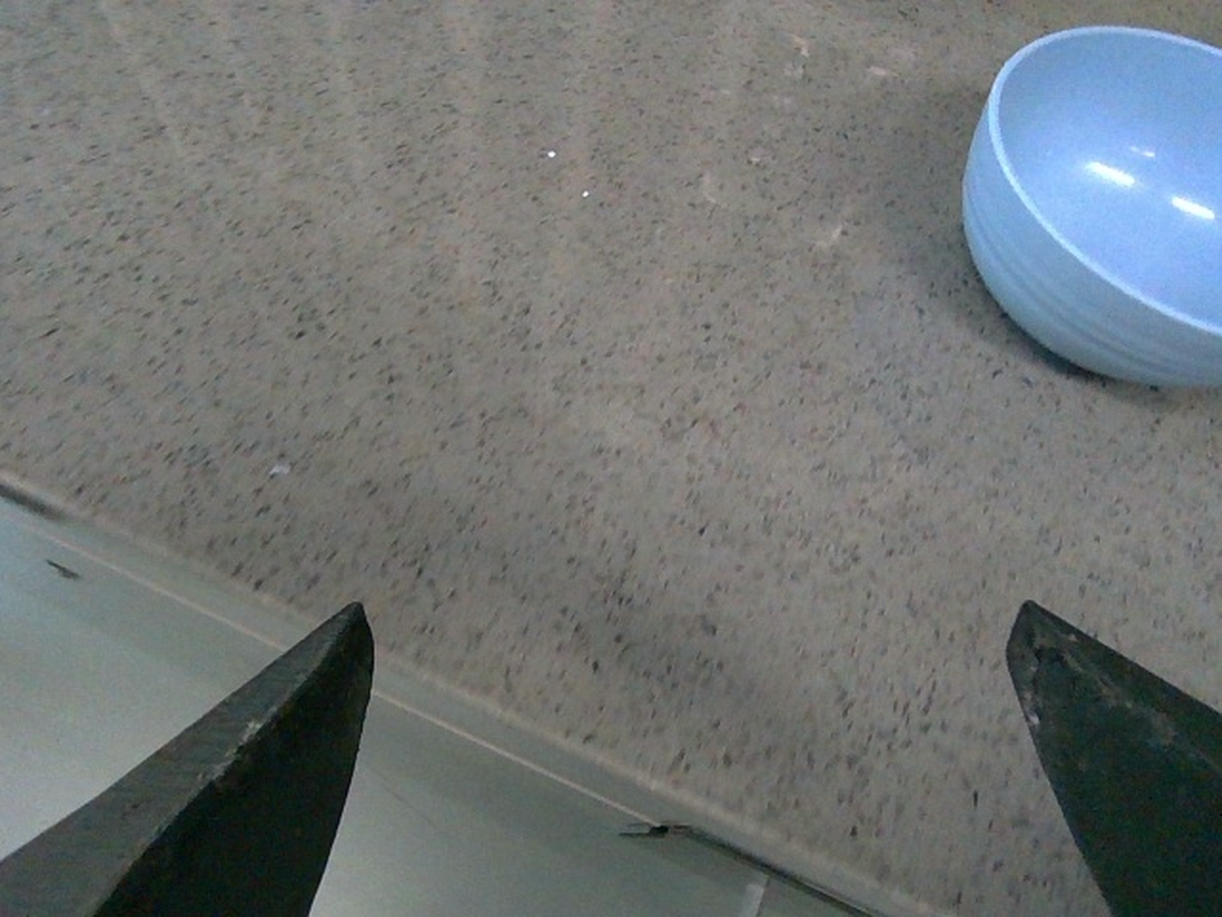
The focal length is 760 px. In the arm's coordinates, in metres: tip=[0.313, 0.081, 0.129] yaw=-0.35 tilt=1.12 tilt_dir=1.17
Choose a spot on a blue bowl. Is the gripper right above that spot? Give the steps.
Blue bowl: at (1093, 182)
Where the gripper would land: (590, 787)
Error right in the picture ≈ 0.186 m
Error up in the picture ≈ 0.218 m
Picture right, in the arm's axes = (cos(yaw), sin(yaw)) = (cos(-0.35), sin(-0.35)) = (0.939, -0.343)
Picture up, in the arm's axes = (-sin(yaw), cos(yaw)) = (0.343, 0.939)
Move = error right × picture right + error up × picture up = 0.186 × (0.939, -0.343) + 0.218 × (0.343, 0.939) = (0.249, 0.141) m
Goal = tip + move = (0.313, 0.081) + (0.249, 0.141) = (0.562, 0.222) m
Length of the move = √(0.249² + 0.141²) = 0.286 m
Lined up (within 0.02 m)? 0.286 ≥ 0.02, so no
